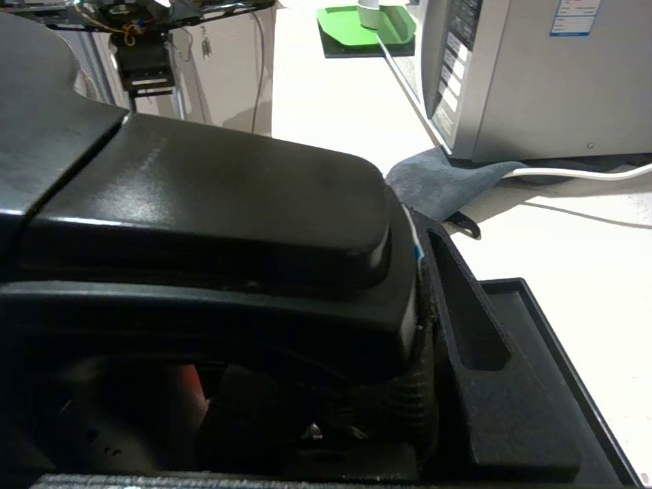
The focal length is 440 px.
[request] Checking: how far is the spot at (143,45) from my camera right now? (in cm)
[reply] About 119 centimeters.
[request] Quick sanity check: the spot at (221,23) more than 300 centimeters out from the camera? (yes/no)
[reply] No.
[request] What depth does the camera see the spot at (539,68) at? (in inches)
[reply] About 18 inches.
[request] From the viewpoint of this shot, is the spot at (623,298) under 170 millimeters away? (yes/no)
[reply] No.
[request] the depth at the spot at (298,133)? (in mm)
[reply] About 643 millimeters.
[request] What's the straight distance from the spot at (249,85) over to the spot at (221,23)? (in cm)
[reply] About 23 centimeters.
